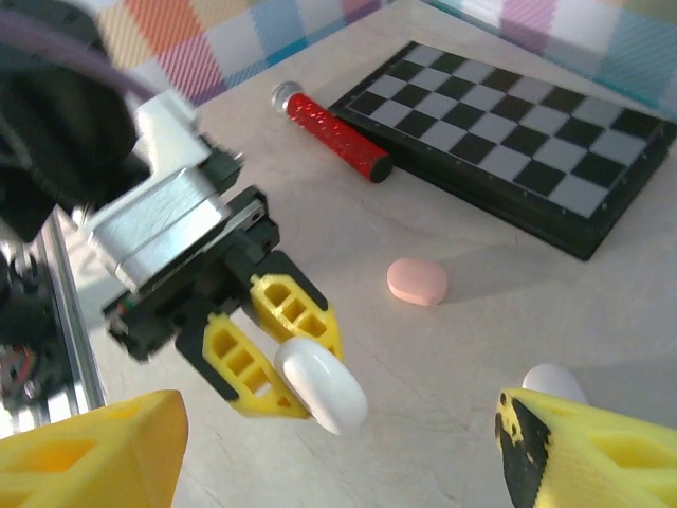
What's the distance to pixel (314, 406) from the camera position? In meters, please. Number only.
0.171
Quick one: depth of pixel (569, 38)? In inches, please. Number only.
22.2
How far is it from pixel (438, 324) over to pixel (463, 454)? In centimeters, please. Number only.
11.6
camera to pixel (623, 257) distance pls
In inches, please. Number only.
15.8
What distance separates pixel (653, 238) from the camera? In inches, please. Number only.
16.0
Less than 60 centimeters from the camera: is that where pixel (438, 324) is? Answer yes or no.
Yes.
